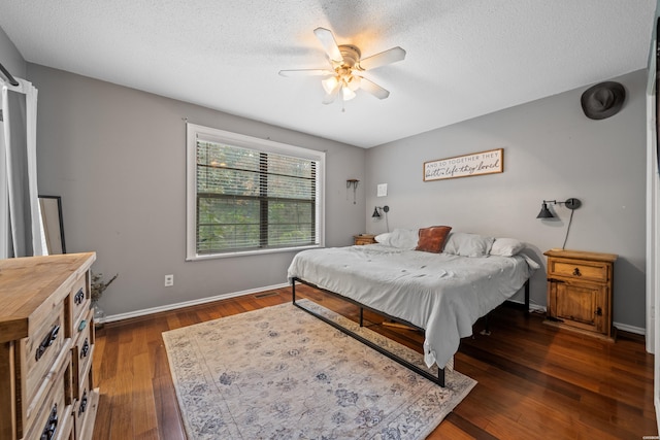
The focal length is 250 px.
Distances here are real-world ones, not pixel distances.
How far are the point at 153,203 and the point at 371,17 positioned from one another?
279 cm

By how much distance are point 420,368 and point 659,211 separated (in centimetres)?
177

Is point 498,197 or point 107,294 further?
point 498,197

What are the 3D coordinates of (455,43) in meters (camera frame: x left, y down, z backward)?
(-0.96, -1.36, -1.96)

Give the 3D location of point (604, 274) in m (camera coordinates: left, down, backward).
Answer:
(-2.44, 0.49, -2.26)

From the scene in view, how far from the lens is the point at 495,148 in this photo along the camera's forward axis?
3264 mm

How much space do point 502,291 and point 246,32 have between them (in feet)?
9.76

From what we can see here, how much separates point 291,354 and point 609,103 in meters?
3.73

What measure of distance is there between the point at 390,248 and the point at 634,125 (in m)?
2.62

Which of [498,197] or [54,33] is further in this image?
[498,197]

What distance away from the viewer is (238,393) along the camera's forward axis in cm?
162

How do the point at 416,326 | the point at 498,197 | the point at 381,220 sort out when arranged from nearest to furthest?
the point at 416,326 < the point at 498,197 < the point at 381,220

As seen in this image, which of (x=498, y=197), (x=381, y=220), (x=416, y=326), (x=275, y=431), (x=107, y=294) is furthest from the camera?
(x=381, y=220)

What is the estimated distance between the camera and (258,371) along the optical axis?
1832 mm

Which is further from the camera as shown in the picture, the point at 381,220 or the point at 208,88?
the point at 381,220

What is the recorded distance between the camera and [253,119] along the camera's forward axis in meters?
3.52

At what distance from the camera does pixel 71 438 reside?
1.00m

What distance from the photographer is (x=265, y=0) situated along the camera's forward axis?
1.58 metres

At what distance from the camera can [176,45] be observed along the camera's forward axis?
2012 mm

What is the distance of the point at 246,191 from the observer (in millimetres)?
3582

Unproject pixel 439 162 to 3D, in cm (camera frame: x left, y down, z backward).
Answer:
(-164, -86, -381)

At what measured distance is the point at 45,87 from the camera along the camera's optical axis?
7.60 feet

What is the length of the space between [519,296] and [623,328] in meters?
0.83
